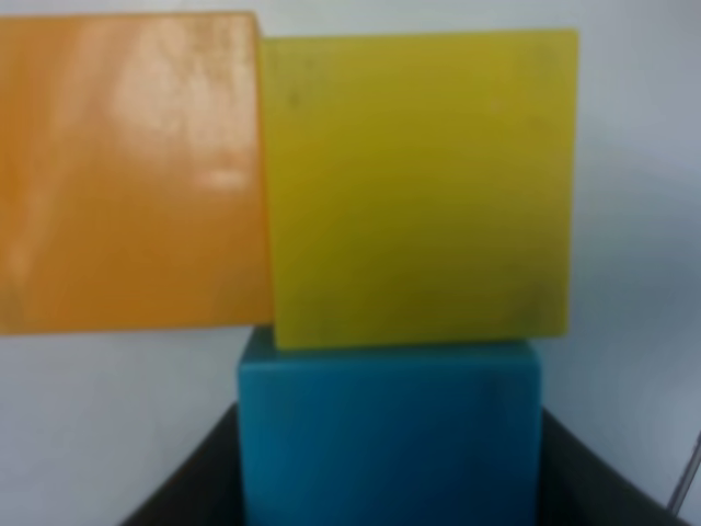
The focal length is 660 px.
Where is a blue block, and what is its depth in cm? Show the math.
Pixel: (392, 435)
Endpoints: (240, 427), (539, 427)
Size in pixels = 539 − 240 = 299 px
True size ≈ 4.1 cm
Depth = focal length × true size / size in pixels = 660 × 4.1 / 299 = 9.1 cm
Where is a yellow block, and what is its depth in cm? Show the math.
Pixel: (420, 152)
Endpoints: (419, 36), (428, 341)
Size in pixels = √((428 − 419)² + (341 − 36)²) = 305 px
True size ≈ 3.9 cm
Depth = focal length × true size / size in pixels = 660 × 3.9 / 305 = 8.4 cm
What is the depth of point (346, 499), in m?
0.092
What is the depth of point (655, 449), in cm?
9.4
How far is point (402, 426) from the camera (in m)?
0.090
